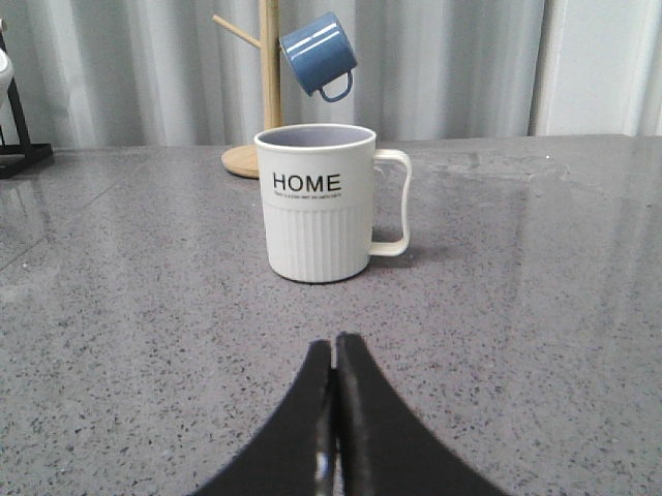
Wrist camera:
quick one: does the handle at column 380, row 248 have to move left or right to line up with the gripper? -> Left.
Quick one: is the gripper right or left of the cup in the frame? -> Right.
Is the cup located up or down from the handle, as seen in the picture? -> Up.
